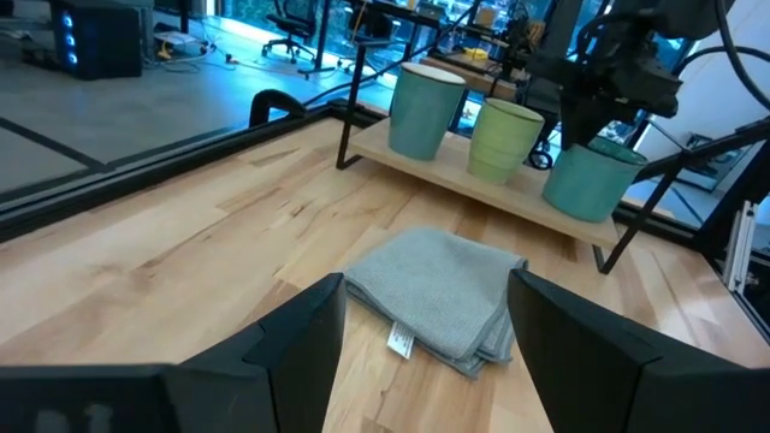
the grey-blue cloth seen at x=428, y=280 distance (gripper tips) ... 0.277 metres
